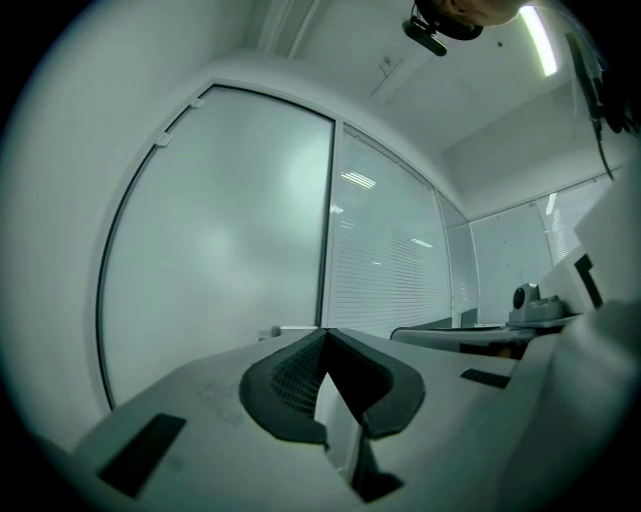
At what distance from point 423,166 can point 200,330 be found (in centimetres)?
221.4

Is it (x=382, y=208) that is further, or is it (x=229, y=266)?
(x=382, y=208)

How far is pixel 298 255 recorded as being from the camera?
2.006ft

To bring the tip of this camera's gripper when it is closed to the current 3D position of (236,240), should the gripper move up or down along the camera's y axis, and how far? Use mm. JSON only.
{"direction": "up", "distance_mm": 109}

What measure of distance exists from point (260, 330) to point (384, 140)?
5.279 feet

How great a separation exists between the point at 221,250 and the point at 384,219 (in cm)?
85.7

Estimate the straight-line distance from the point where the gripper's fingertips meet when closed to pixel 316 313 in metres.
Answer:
0.525

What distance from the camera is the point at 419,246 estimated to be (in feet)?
3.307

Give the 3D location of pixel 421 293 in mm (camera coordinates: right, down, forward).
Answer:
(689, 266, 934)

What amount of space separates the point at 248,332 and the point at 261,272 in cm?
22.4

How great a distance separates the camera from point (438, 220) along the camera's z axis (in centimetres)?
126.4

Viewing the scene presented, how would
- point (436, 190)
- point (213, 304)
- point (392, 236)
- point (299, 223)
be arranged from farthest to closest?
point (436, 190) → point (392, 236) → point (299, 223) → point (213, 304)

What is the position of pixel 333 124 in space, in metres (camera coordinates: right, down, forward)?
(0.074, -0.924, 0.865)

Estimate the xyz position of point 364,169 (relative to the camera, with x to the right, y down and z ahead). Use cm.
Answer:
(26.8, -55.8, 88.2)

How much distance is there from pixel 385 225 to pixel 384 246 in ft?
0.453

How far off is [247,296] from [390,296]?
2.333 ft

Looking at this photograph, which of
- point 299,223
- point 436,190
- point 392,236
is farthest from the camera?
point 436,190

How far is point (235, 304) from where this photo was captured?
18.66 inches

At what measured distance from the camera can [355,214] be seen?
2.529 ft

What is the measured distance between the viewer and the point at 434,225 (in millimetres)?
1195

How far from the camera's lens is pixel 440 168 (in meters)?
1.705

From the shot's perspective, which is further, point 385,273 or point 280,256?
point 385,273

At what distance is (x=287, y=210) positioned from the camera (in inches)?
24.51

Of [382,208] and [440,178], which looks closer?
[382,208]

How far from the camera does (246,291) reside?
0.499 meters

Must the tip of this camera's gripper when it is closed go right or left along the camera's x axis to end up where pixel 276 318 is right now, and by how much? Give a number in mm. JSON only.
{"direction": "left", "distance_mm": 178}

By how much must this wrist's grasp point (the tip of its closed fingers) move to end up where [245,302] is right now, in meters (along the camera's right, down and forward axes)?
(-0.279, 0.113, 0.381)
